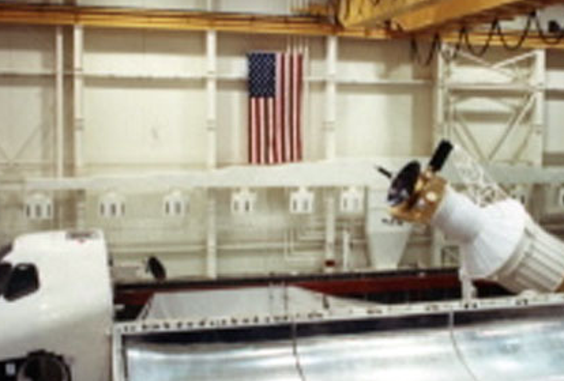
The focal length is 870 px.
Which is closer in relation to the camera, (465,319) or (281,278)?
(465,319)

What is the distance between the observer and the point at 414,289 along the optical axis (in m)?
13.3

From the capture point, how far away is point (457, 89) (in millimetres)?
19821

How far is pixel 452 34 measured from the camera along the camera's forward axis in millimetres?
18742

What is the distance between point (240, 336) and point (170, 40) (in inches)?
398

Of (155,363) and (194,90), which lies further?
(194,90)

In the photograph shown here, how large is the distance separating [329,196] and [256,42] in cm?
357

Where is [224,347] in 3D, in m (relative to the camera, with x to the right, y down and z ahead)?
(-0.60, 1.65, 9.13)

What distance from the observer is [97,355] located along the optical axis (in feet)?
30.0

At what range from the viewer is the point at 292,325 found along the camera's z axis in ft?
30.6

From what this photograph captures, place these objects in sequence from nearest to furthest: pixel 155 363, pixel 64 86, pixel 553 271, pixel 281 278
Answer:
pixel 155 363
pixel 553 271
pixel 281 278
pixel 64 86

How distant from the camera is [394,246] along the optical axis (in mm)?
18039

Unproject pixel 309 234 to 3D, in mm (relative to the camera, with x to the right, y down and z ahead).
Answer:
(602, 953, 18759)

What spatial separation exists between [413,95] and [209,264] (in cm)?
599

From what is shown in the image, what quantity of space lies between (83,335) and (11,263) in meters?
1.27

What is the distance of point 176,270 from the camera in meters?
18.0

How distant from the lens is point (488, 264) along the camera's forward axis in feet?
35.4

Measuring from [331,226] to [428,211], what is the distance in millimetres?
8043

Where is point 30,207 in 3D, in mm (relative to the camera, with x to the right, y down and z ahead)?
(-4551, 317, 16194)

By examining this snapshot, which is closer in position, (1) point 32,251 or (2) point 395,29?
(1) point 32,251

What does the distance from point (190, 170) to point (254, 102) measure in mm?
1937

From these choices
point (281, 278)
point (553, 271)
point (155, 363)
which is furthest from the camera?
point (281, 278)

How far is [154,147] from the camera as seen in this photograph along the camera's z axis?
18075mm
